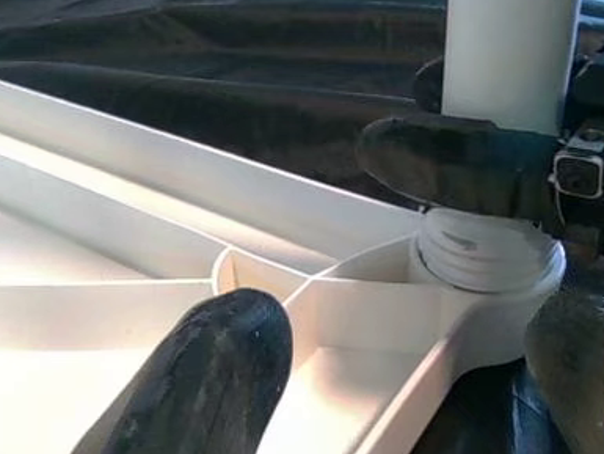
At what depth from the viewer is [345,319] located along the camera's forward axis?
210 mm

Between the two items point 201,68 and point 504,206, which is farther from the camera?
point 201,68

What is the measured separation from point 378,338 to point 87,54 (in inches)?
12.94

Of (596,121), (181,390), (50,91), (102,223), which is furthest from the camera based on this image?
(50,91)

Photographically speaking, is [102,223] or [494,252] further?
[102,223]

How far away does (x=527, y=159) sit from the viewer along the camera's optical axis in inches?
6.54

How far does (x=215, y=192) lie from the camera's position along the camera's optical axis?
28.5 centimetres

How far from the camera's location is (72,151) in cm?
33.2

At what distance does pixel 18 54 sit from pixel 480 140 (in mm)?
372

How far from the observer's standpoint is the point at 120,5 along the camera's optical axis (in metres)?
0.54

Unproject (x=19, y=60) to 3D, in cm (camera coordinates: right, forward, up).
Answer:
(-18.4, 44.2, 10.8)

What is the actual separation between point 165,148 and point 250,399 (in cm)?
22.2

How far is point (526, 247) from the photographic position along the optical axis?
192 mm

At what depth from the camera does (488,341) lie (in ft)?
0.67

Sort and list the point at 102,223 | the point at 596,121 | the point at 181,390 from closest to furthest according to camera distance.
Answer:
the point at 181,390 → the point at 596,121 → the point at 102,223

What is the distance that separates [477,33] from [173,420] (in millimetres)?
156

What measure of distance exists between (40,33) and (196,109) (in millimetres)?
170

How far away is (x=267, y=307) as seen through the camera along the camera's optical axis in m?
0.10

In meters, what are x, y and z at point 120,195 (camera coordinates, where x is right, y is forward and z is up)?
(-0.084, 0.309, 0.014)

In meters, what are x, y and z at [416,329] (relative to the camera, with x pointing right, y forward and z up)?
(0.038, 0.206, -0.034)

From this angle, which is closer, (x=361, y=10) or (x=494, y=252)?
(x=494, y=252)

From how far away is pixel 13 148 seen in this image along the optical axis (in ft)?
1.14

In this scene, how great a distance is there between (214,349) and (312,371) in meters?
0.13
